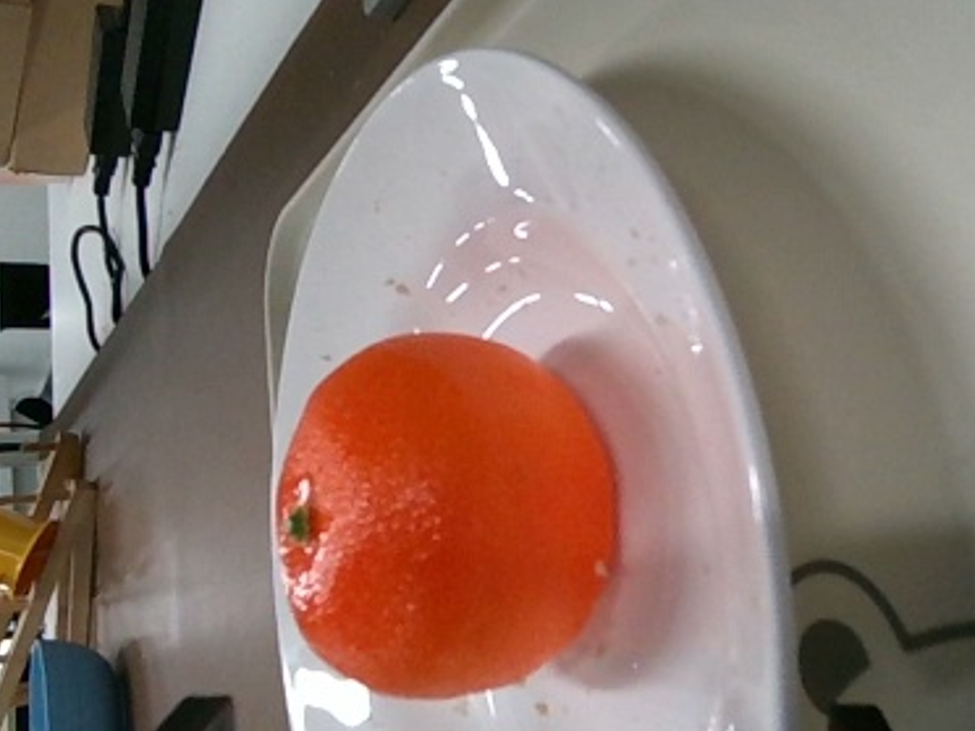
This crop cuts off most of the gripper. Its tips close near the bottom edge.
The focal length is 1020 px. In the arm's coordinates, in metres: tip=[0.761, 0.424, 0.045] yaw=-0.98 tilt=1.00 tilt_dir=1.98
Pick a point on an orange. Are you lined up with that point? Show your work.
Orange: at (449, 512)
Where the gripper would land if it went straight down: (735, 684)
Error right in the image ≈ -0.022 m
Error up in the image ≈ 0.033 m
Image right, in the arm's axes = (cos(yaw), sin(yaw)) = (cos(-0.98), sin(-0.98)) = (0.557, -0.830)
Image up, in the arm's axes = (-sin(yaw), cos(yaw)) = (0.830, 0.557)
Move = error right * image right + error up * image up = -0.022 * (0.557, -0.830) + 0.033 * (0.830, 0.557) = (0.015, 0.037) m
Goal = tip + move = (0.761, 0.424) + (0.015, 0.037) = (0.776, 0.461) m
Distance to move = sqrt(0.015^2 + 0.037^2) = 0.040 m
Lined up (within 0.02 m)? 0.040 >= 0.02, so no
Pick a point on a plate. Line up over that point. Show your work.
Plate: at (745, 512)
Where the gripper would land if it went straight down: (735, 684)
Error right in the image ≈ 0.038 m
Error up in the image ≈ 0.037 m
Image right, in the arm's axes = (cos(yaw), sin(yaw)) = (cos(-0.98), sin(-0.98)) = (0.557, -0.830)
Image up, in the arm's axes = (-sin(yaw), cos(yaw)) = (0.830, 0.557)
Move = error right * image right + error up * image up = 0.038 * (0.557, -0.830) + 0.037 * (0.830, 0.557) = (0.052, -0.011) m
Goal = tip + move = (0.761, 0.424) + (0.052, -0.011) = (0.813, 0.413) m
Distance to move = sqrt(0.052^2 + (-0.011)^2) = 0.053 m
Lined up before the move (within 0.02 m)? 0.053 >= 0.02, so no
